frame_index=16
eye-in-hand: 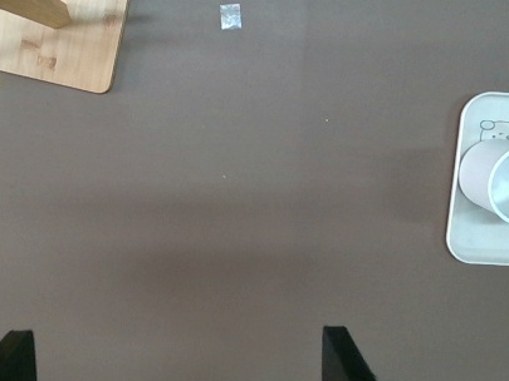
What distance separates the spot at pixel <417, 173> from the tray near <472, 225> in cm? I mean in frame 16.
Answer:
Approximately 9.9 cm.
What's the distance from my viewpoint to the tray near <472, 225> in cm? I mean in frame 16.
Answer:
Approximately 65.1 cm.
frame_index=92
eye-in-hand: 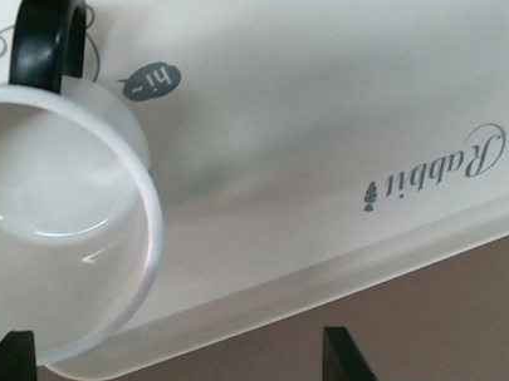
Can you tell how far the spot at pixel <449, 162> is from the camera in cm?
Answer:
Approximately 27.5 cm.
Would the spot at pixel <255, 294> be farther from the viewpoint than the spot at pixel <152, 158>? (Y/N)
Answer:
Y.
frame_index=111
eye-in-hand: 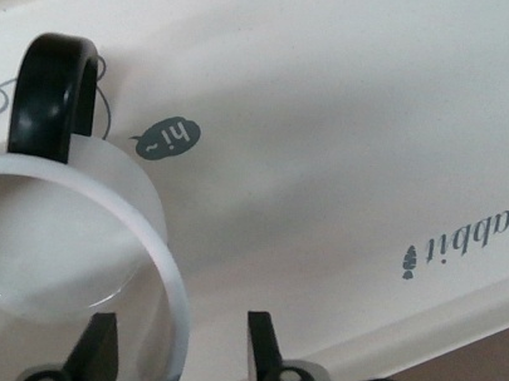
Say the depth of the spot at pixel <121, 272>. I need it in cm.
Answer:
Approximately 21.3 cm.
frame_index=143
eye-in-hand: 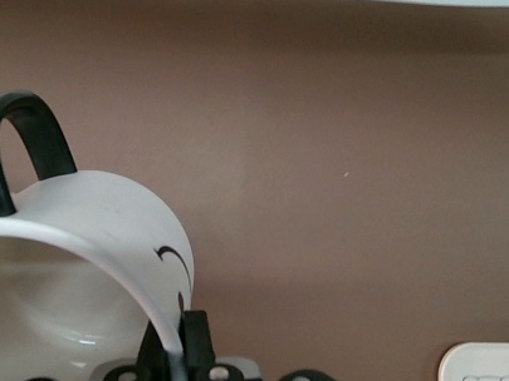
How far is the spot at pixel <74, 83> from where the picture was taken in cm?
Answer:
Approximately 46.2 cm.
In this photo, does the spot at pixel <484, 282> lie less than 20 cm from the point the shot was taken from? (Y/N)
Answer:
N.
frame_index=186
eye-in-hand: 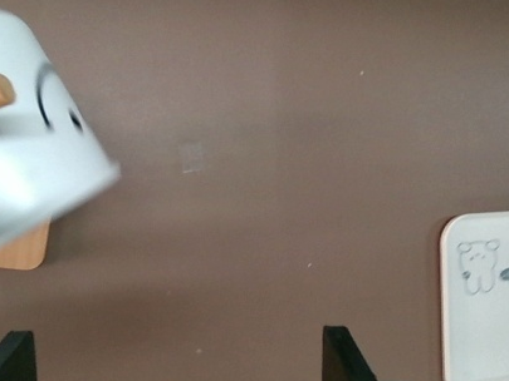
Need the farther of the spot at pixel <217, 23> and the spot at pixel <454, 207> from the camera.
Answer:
The spot at pixel <454, 207>.
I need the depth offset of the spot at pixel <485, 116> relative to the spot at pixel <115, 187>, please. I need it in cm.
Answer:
Approximately 14.4 cm.
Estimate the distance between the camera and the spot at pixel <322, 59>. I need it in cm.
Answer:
Approximately 53.4 cm.
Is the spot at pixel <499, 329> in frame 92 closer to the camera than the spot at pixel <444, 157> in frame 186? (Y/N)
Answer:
Y.
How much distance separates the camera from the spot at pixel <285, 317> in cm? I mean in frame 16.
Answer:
Approximately 66.1 cm.
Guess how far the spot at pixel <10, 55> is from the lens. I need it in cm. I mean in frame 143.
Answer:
Approximately 45.2 cm.
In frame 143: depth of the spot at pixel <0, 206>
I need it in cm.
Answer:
Approximately 12.2 cm.
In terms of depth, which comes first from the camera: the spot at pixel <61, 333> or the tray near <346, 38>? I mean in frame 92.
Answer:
The spot at pixel <61, 333>.
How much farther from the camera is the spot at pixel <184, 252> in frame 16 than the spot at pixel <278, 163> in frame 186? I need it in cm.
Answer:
11.1 cm.
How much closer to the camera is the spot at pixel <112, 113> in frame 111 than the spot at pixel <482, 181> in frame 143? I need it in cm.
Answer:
34.5 cm.
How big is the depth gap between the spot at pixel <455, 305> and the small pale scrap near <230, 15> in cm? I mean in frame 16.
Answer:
Approximately 9.7 cm.
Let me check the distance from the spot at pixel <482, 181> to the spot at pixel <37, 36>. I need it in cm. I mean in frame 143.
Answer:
Approximately 48.7 cm.
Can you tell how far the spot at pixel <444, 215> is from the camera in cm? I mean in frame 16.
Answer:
Approximately 64.9 cm.
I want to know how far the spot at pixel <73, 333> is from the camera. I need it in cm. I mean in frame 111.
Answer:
Approximately 20.6 cm.
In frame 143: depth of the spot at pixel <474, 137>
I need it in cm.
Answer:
Approximately 54.4 cm.
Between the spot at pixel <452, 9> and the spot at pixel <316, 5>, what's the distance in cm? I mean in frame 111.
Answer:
Approximately 6.3 cm.
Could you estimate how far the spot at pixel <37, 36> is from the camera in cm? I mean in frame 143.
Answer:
Approximately 45.7 cm.
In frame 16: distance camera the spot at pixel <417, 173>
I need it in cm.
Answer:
Approximately 63.6 cm.
